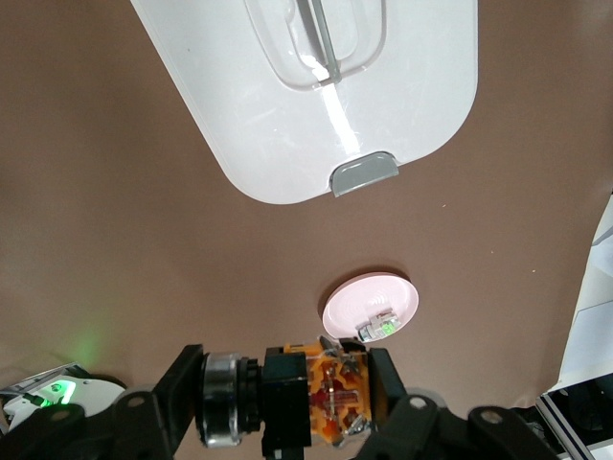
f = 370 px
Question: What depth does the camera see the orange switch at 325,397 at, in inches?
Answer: 5.4 inches

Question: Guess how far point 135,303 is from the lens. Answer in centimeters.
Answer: 59.9 centimeters

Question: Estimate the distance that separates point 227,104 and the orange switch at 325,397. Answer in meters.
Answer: 0.237 meters

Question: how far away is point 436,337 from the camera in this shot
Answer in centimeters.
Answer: 80.8 centimeters

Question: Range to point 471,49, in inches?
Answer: 11.8 inches

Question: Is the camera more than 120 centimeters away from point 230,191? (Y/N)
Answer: N

